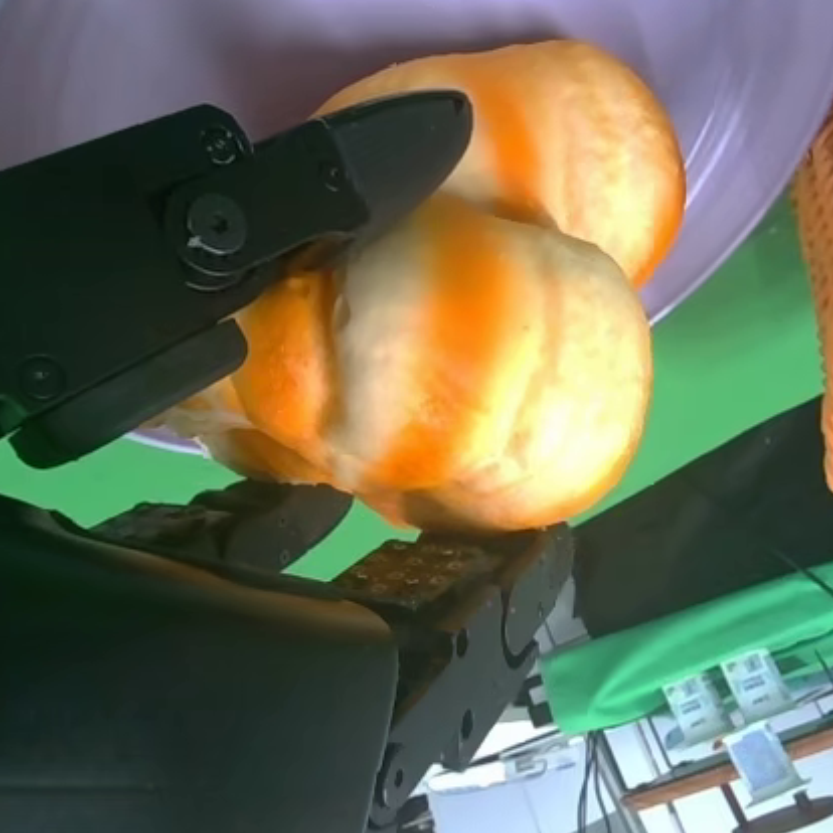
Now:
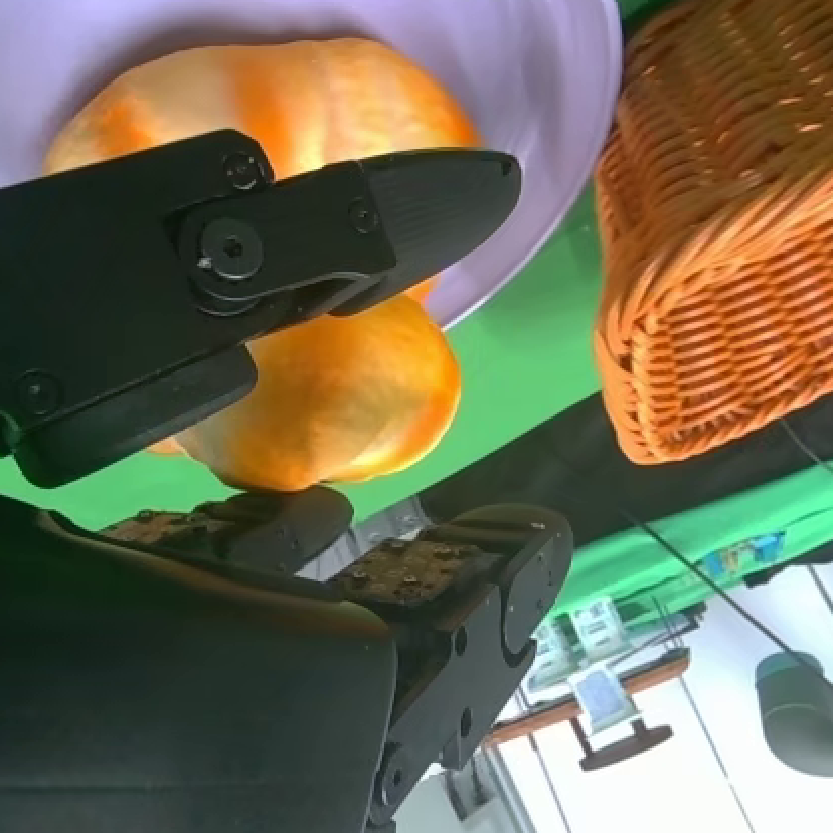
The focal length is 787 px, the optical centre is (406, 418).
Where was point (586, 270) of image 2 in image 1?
[772, 275]
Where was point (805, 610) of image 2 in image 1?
out of view
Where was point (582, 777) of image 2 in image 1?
out of view
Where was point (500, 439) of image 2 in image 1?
[655, 474]
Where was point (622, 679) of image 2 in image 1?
[784, 741]
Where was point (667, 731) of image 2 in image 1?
out of view
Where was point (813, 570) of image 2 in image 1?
out of view
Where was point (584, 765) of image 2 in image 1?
out of view
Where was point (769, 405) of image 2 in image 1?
out of view
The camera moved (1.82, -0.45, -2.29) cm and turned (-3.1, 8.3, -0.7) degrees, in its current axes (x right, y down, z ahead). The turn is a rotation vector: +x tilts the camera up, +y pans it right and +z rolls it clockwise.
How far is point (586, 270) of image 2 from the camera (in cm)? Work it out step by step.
Match in image 1: (772, 275)
Lens distortion: small
Corrected for the turn = (772, 275) rotated by (3.1, -8.3, 0.7) degrees = (646, 243)
Parallax in x = 646 - 586 = 60 px
Pixels from centre = 646 - 406 = 240 px
Depth = (focal length * move right - pixels from centre * move ahead) / parallax = (787 * 1.82 - 240 * (-2.29)) / 60 = (1432.34 - (-549.6)) / 60 = 1981.94 / 60 = 33.0 cm
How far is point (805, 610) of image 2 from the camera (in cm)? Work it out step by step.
Match in image 1: out of view, so can't triangulate
Depth ≈ 173.9 cm
